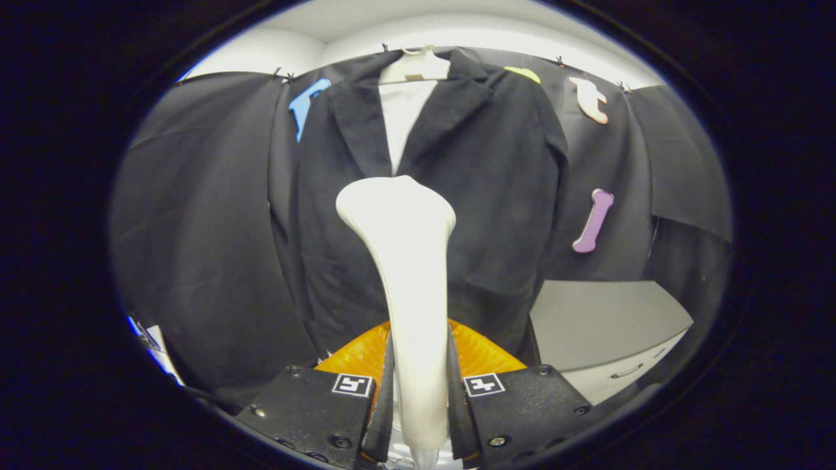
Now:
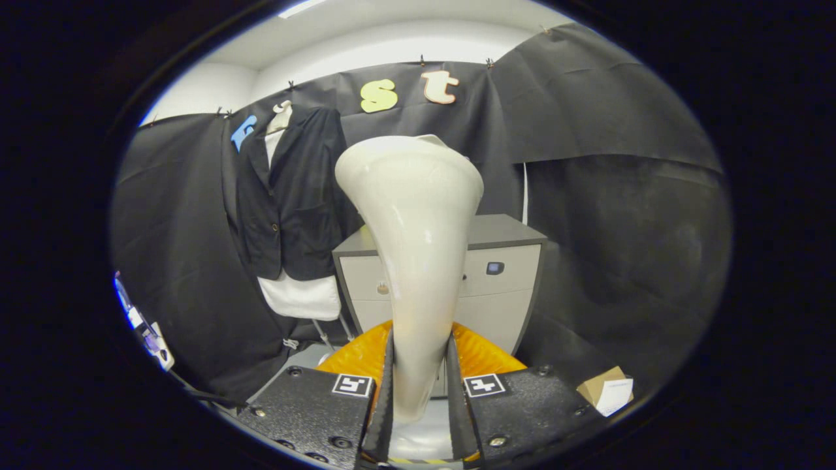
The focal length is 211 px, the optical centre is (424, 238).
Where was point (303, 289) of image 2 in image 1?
hidden
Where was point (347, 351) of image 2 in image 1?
on the gripper
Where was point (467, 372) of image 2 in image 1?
on the gripper
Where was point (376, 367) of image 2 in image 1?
on the gripper
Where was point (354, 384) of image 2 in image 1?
on the gripper
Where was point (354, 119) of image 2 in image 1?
hidden
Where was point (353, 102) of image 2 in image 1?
hidden
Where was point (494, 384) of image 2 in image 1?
on the gripper
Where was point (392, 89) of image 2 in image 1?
hidden
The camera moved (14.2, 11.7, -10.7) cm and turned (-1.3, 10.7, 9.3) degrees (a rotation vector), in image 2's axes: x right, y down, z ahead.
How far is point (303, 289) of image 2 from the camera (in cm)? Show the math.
Match in image 1: hidden, so can't triangulate
Estimated depth ≈ 55.4 cm
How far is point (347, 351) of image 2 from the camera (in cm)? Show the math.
Match in image 1: it moves with the camera, so can't triangulate
Estimated depth ≈ 8.9 cm
